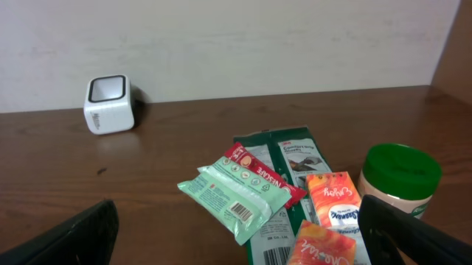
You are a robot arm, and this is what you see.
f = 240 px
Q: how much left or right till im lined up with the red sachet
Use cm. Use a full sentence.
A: The lateral shift required before the jaws line up with the red sachet is 3.9 centimeters to the right.
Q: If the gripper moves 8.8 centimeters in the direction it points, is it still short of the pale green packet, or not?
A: Yes
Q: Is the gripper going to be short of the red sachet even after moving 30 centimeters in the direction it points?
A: No
